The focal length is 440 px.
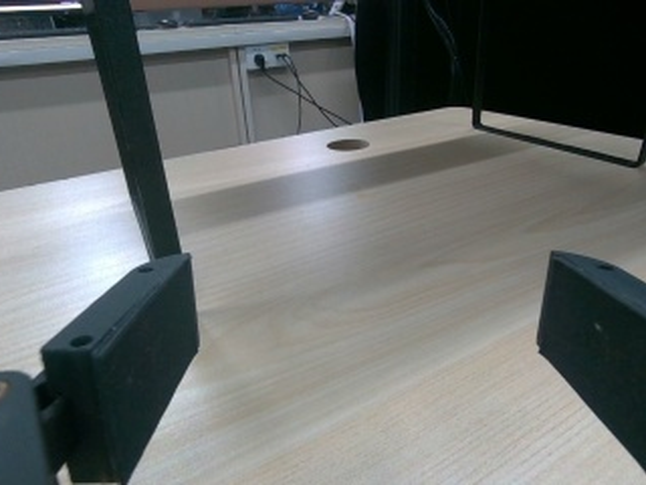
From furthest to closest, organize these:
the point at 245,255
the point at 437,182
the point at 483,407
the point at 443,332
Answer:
the point at 437,182, the point at 245,255, the point at 443,332, the point at 483,407

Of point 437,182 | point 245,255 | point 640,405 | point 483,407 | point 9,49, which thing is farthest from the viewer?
point 9,49

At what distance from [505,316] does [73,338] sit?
24.2 centimetres

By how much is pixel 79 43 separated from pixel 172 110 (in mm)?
288

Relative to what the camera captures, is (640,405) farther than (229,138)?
No

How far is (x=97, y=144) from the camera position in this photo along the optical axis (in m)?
1.289

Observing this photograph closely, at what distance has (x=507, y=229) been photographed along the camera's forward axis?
14.01 inches

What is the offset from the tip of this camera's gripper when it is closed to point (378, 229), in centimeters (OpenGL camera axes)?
(3.5, 1.9, -25.7)

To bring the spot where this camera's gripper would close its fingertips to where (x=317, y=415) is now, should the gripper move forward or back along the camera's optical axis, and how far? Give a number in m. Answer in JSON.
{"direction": "forward", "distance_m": 0.088}

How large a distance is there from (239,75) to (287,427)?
1.385 metres

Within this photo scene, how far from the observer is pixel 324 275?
311 mm

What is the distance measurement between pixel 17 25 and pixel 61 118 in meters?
0.641

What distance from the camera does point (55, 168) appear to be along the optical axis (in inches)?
49.52

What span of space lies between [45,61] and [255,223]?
3.607 feet

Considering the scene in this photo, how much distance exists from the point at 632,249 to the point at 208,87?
1320 millimetres

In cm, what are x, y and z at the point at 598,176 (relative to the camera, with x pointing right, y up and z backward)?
(29.0, 6.9, -45.3)

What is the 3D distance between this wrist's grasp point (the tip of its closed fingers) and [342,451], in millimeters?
107

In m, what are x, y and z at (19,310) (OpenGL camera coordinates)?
(-0.203, -0.045, -0.296)

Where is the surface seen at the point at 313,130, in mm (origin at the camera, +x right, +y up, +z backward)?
(-33, 420, -1650)

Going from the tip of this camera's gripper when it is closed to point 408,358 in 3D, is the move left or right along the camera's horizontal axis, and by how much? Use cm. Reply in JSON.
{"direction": "right", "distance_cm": 3.3}

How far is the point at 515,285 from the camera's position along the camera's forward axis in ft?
0.933

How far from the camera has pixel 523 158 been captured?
529 millimetres

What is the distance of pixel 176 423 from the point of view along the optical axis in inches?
7.97

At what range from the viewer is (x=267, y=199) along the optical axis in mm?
450

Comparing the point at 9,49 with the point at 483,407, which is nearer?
the point at 483,407

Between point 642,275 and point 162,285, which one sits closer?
point 162,285

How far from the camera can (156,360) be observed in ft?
0.272
